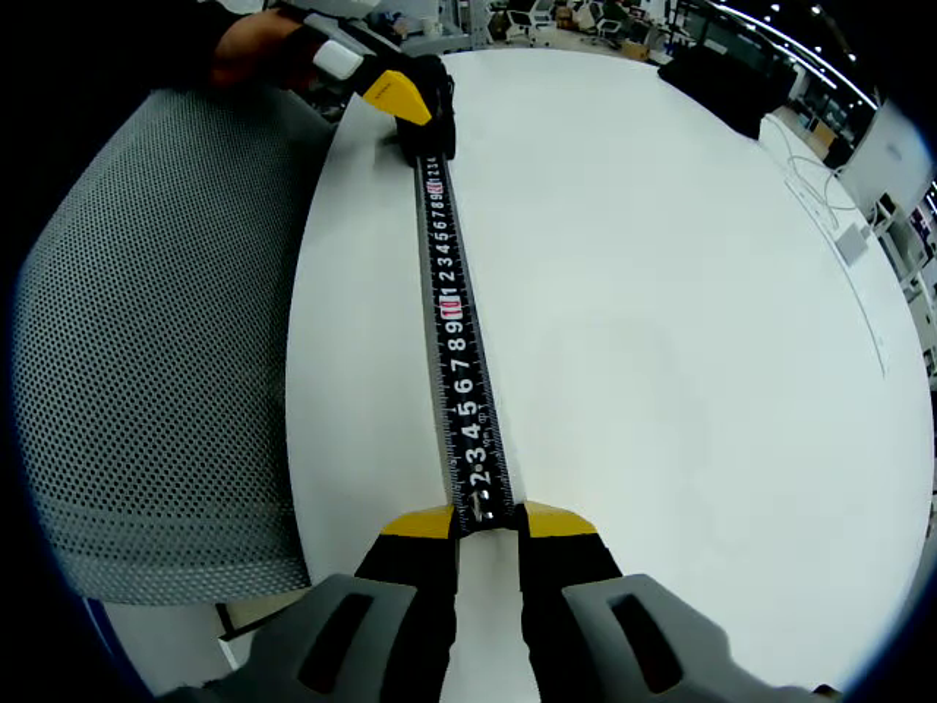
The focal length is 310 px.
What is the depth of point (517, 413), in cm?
14.0
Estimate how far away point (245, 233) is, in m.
0.167
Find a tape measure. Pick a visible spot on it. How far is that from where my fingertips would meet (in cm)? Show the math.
Where the fingertips would meet: pixel (489, 502), depth: about 12.5 cm
Tape measure: pixel (466, 416), depth: about 13.2 cm
Ahead = object depth - fingertip depth = 13.2 - 12.5 = 0.7 cm
Right of the fingertips: about -1.0 cm
Down from the fingertips: about -3.7 cm
Straight-line distance = sqrt(ahead^2 + right^2 + down^2) = sqrt(0.7^2 + (-1.0)^2 + (-3.7)^2) = 3.9 cm
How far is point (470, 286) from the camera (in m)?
0.159
